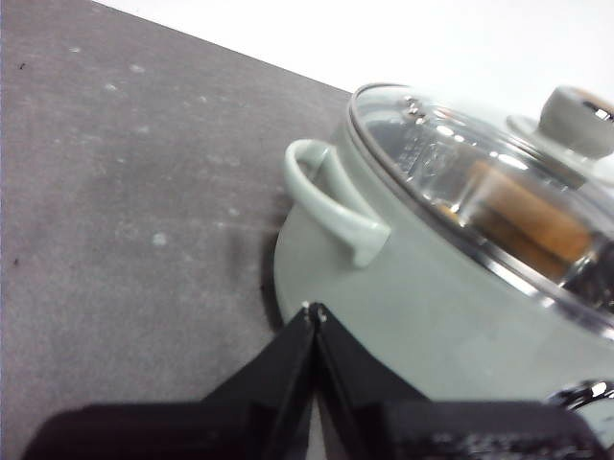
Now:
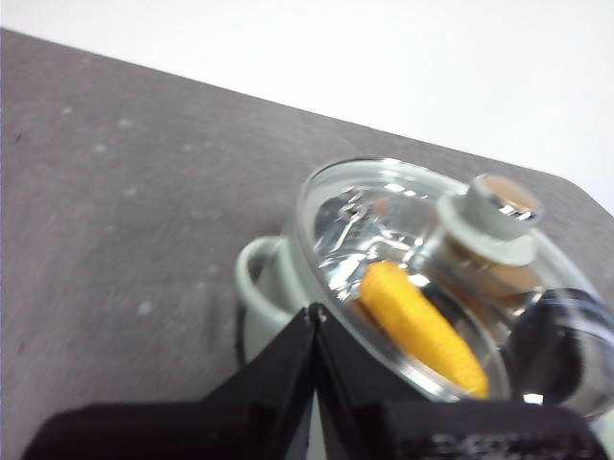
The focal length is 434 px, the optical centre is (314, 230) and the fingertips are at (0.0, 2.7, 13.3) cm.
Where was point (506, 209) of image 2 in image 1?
[600, 113]
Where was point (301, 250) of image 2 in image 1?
[358, 150]
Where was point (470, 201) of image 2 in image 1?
[555, 109]
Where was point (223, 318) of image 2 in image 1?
[246, 259]
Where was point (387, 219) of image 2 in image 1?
[433, 164]
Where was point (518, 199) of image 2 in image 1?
[607, 107]
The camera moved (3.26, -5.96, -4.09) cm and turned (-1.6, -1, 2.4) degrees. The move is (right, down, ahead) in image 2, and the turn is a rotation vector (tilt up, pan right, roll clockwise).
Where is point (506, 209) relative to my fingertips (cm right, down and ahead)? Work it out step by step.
Match in image 1: (600, 113)
Lens distortion: small
Without the rotation = (600, 113) rotated by (1.6, 1, -2.4) degrees = (608, 86)
Shift in y = 86 - 209 = -123 px
Pixels from centre = 86 - 230 = -144 px
Depth = (focal length * move down - pixels from centre * move ahead) / shift = (434 * (-5.96) - (-144) * (-4.09)) / (-123) = (-2586.64 - 588.96) / (-123) = -3175.6 / (-123) = 25.8 cm
Right of the camera = (x - centre x) * depth / focal length = (506 - 314) * 25.8 / 434 = 11.4 cm
Down from the camera = (y - centre y) * depth / focal length = (209 - 230) * 25.8 / 434 = -1.2 cm
Offset = (right, down, depth) - fingertips = (11.4, -1.2, 25.8) - (0.0, 2.7, 13.3) = (11.4, -3.9, 12.5) cm
Is that point where the fingertips would close? no
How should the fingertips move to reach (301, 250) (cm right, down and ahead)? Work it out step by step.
Match in image 1: (358, 150)
Lens distortion: small
Without the rotation = (358, 150) rotated by (1.6, 1, -2.4) degrees = (362, 135)
Shift in y = 135 - 250 = -115 px
Pixels from centre = 135 - 230 = -95 px
Depth = (focal length * move down - pixels from centre * move ahead) / shift = (434 * (-5.96) - (-95) * (-4.09)) / (-115) = (-2586.64 - 388.55) / (-115) = -2975.19 / (-115) = 25.9 cm
Right of the camera = (x - centre x) * depth / focal length = (301 - 314) * 25.9 / 434 = -0.8 cm
Down from the camera = (y - centre y) * depth / focal length = (250 - 230) * 25.9 / 434 = 1.2 cm
Offset = (right, down, depth) - fingertips = (-0.8, 1.2, 25.9) - (0.0, 2.7, 13.3) = (-0.8, -1.5, 12.6) cm
Is that point where the fingertips would close? no
